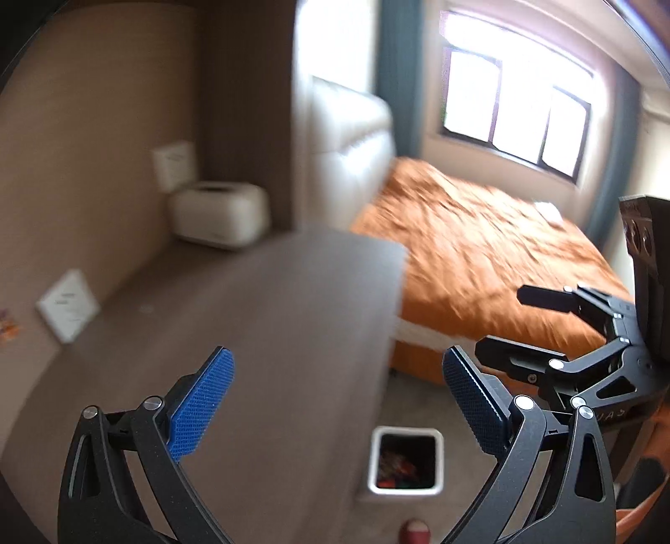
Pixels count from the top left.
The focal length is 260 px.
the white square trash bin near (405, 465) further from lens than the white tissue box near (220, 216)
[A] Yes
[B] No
A
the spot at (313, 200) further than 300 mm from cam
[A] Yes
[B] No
A
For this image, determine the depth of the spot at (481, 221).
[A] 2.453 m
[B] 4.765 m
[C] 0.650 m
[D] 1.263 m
D
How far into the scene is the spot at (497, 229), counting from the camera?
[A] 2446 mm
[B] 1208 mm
B
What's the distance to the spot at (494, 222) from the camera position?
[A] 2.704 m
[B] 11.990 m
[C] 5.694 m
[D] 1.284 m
D
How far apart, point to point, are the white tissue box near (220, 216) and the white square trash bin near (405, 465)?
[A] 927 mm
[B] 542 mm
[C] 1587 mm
A
